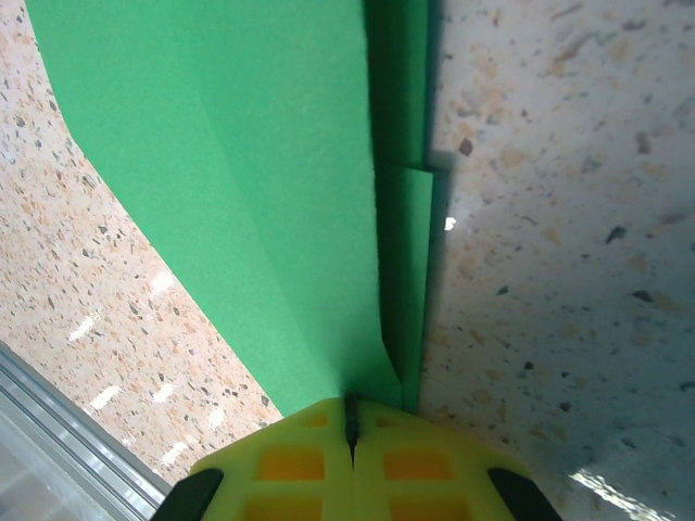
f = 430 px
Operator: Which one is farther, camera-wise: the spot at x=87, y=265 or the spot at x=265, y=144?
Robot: The spot at x=87, y=265 is the more distant one.
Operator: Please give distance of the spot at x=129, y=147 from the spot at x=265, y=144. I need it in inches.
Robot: Looks like 1.7 inches.
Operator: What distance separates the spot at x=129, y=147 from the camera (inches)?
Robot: Approximately 3.7 inches.
